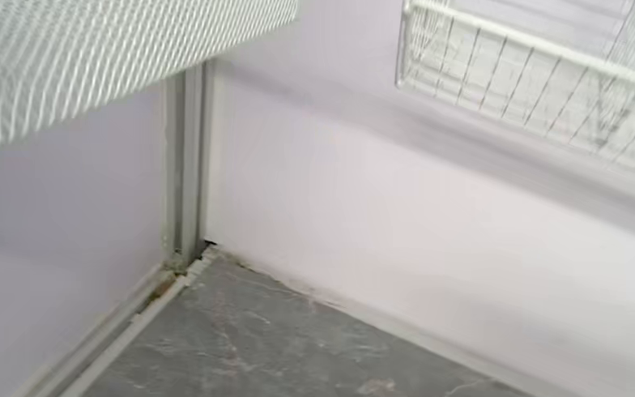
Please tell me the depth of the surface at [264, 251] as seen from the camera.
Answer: Approximately 612 mm.
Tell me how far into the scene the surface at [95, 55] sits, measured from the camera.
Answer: I'd estimate 173 mm.
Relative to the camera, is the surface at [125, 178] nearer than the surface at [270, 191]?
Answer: yes
